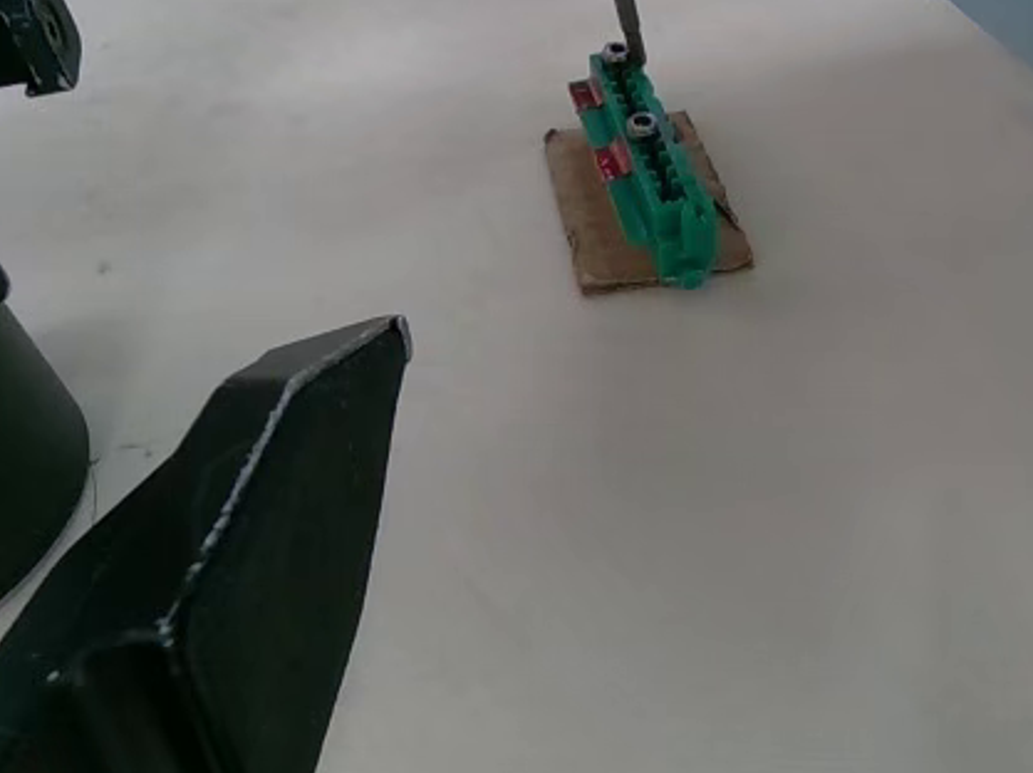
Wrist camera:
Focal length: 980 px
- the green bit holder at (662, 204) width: 0.6 inches
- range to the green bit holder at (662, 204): 5.8 inches
